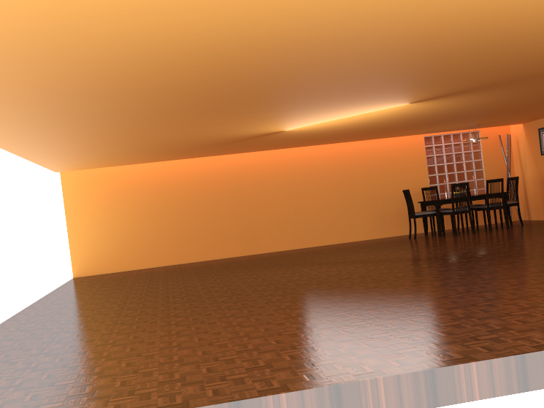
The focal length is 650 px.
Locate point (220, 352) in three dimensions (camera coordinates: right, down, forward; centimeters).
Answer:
(-29, 82, 356)

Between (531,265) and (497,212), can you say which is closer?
(531,265)

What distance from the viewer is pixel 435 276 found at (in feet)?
18.4

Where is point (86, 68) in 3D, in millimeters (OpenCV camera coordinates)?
(-1099, -804, 3857)

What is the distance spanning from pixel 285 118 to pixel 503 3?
12.3 ft

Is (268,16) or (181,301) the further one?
(181,301)

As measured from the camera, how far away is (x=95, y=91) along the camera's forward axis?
4.54 m

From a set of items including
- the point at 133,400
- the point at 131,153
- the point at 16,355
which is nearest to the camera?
the point at 133,400

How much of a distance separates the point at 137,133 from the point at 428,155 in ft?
21.0

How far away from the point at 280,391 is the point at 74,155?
6185mm

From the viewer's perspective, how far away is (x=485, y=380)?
110 inches

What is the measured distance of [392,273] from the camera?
623 cm

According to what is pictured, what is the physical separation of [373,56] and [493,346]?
2.26 metres

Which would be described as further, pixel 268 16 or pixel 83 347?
pixel 83 347

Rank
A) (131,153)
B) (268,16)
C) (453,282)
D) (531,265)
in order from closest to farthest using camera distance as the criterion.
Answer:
(268,16) → (453,282) → (531,265) → (131,153)

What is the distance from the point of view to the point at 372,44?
4121mm

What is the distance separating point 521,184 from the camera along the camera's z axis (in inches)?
462

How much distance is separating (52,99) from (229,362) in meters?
2.45

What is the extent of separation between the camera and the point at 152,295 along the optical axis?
668 centimetres

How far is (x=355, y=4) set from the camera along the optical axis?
324 centimetres

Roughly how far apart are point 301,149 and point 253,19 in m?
8.02

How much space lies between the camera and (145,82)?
4.43 metres

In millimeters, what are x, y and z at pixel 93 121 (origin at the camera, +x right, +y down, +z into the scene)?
(-1593, -733, 5779)
